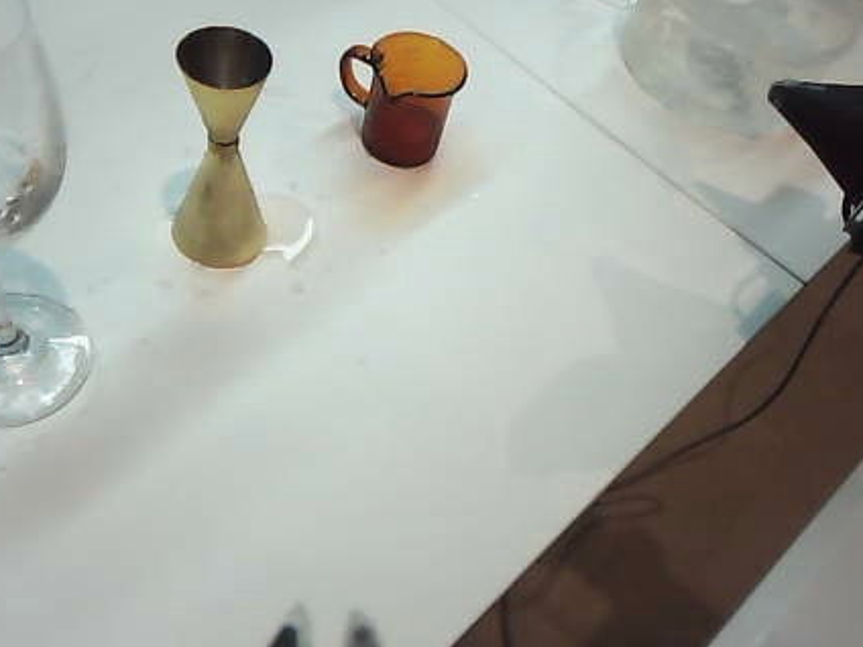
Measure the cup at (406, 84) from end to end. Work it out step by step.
Physical size ~ 7.5 cm
Endpoints: (392, 36), (428, 156)
Size in the image = sqrt((428 - 392)**2 + (156 - 36)**2) = 125 px
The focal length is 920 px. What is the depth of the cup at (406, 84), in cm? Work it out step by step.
Distance = focal length * physical size / size in the image = 920 * 7.5 / 125 = 55.2 cm
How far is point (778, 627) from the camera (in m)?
0.443
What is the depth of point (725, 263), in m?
0.579
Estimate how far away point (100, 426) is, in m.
0.431
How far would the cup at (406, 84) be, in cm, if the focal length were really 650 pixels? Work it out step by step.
Distance = focal length * physical size / size in the image = 650 * 7.5 / 125 = 39.0 cm
